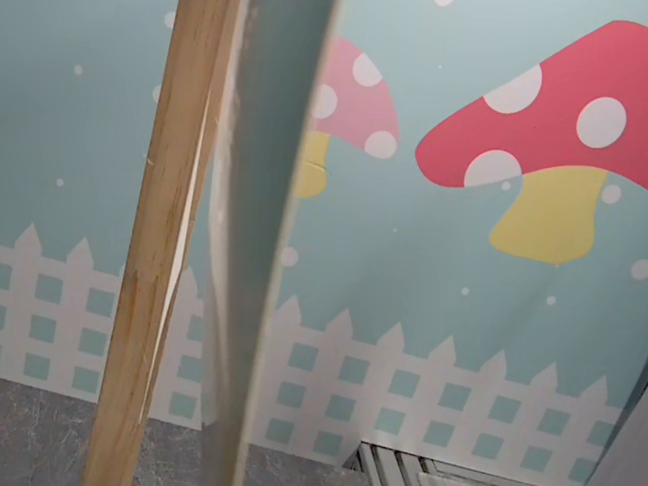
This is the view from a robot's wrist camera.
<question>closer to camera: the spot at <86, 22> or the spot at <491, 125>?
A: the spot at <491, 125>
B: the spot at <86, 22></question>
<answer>B: the spot at <86, 22></answer>
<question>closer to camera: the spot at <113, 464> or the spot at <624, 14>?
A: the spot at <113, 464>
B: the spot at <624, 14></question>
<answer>A: the spot at <113, 464></answer>
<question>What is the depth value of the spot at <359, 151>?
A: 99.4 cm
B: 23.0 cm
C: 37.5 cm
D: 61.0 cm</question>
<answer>D: 61.0 cm</answer>
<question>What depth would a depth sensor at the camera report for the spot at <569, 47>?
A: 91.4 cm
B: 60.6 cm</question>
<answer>B: 60.6 cm</answer>
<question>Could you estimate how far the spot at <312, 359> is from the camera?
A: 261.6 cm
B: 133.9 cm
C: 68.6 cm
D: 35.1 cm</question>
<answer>C: 68.6 cm</answer>
